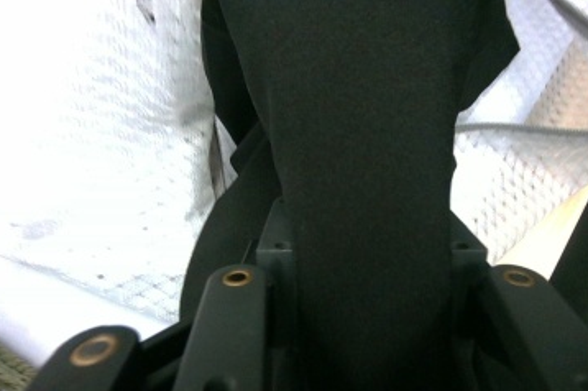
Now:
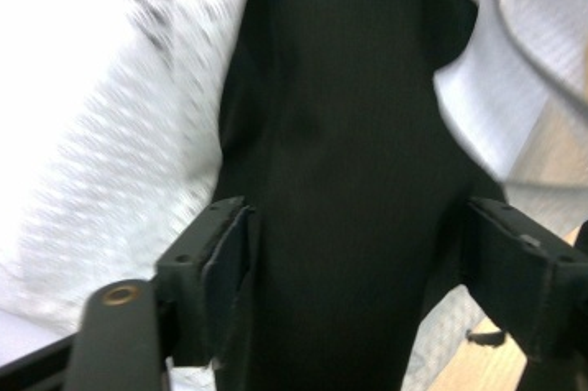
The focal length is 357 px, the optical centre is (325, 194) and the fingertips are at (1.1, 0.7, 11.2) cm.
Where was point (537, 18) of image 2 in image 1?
out of view
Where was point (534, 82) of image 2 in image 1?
[561, 20]
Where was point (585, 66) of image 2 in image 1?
out of view
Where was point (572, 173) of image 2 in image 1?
out of view
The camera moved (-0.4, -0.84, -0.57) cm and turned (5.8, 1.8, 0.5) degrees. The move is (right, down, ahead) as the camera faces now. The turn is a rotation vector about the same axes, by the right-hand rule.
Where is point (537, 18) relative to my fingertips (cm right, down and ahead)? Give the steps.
Match in image 1: out of view, so can't triangulate
Depth ≈ 21.8 cm
Right of the camera ≈ 13.2 cm
Down from the camera ≈ -10.9 cm
Offset = (right, down, depth) - fingertips = (13.2, -10.9, 21.8) - (1.1, 0.7, 11.2) = (12.1, -11.6, 10.6) cm
Is that point where the fingertips would close? no
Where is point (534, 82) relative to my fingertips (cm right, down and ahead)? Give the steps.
Match in image 1: (561, 20)
Lens distortion: small, but the shift is too small to rely on once the turn is undone
Depth ≈ 21.0 cm
Right of the camera ≈ 12.5 cm
Down from the camera ≈ -6.7 cm
Offset = (right, down, depth) - fingertips = (12.5, -6.7, 21.0) - (1.1, 0.7, 11.2) = (11.4, -7.4, 9.8) cm
Is that point where the fingertips would close? no
